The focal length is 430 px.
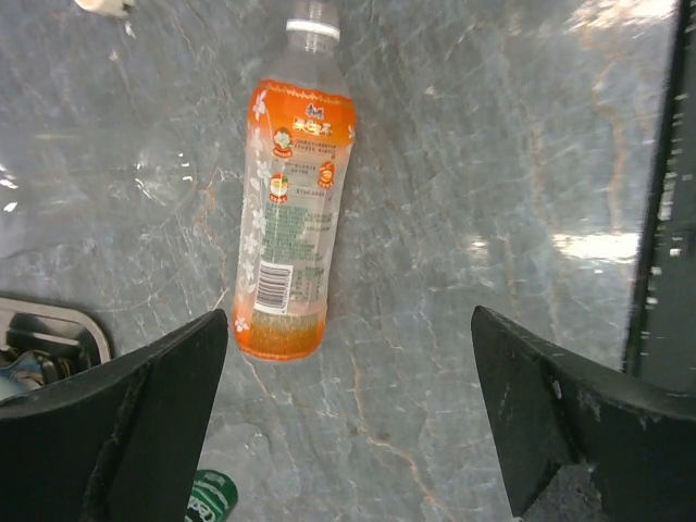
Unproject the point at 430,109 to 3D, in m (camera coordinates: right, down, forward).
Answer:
(0.047, -0.095, 0.264)

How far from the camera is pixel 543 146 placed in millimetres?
250

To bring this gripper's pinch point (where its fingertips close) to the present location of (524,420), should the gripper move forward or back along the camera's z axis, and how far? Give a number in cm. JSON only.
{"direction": "back", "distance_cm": 4.5}

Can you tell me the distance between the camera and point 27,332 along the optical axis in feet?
1.49

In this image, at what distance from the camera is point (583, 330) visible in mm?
271

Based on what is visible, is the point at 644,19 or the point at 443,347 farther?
the point at 443,347

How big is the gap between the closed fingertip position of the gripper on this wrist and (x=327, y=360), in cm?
20.2

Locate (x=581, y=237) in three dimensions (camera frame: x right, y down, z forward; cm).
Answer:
(13.8, -1.5, 25.7)

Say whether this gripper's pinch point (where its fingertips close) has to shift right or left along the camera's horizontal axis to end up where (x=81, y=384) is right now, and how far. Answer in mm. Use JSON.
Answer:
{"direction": "left", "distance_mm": 52}

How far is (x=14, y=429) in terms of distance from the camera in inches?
2.20

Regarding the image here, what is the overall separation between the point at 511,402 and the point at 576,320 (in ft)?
0.61

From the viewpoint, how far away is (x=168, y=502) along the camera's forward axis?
101 millimetres

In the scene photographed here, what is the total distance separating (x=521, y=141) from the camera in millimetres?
253

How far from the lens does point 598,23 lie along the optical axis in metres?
0.23

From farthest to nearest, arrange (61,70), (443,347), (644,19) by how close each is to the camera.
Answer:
(61,70) → (443,347) → (644,19)

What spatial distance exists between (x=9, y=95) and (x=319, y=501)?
45.9 centimetres

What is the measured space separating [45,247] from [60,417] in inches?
17.14

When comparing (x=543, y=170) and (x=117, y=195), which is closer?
(x=543, y=170)

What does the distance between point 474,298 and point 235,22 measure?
0.25 meters

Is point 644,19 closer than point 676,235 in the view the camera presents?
Yes

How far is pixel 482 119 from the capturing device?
0.26 m

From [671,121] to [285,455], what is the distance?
0.38 meters

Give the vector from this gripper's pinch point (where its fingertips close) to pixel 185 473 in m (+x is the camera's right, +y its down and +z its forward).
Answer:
(-0.043, 0.037, -0.037)

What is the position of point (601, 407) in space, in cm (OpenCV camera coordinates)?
(4.3, 2.5, 7.3)

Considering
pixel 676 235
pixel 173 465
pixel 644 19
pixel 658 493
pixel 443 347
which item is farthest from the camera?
pixel 443 347

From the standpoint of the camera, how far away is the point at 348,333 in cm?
32.8

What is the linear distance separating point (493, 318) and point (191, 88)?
0.28 metres
